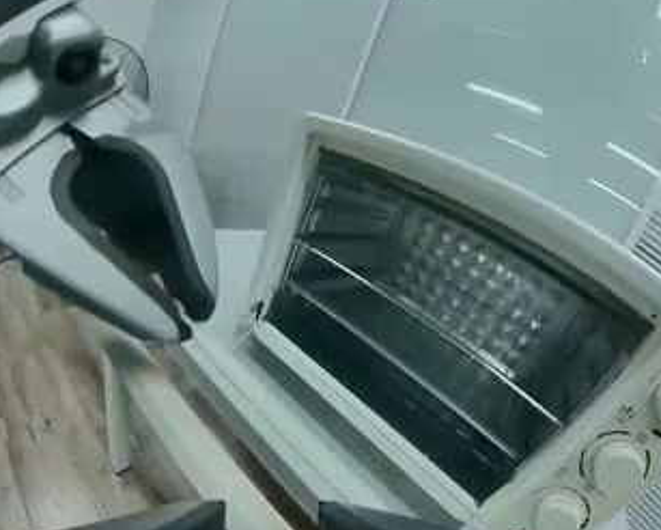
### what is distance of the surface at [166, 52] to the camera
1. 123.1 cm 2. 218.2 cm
2.

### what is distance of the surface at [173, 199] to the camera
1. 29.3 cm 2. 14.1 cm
2.

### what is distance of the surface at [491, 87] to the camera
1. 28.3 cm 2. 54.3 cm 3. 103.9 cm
3.

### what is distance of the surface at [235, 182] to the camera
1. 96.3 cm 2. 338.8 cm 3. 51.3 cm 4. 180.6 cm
4.

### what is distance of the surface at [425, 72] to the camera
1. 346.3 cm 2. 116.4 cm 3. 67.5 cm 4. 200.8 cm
2.

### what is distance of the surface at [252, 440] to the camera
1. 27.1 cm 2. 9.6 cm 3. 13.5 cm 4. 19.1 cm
1.

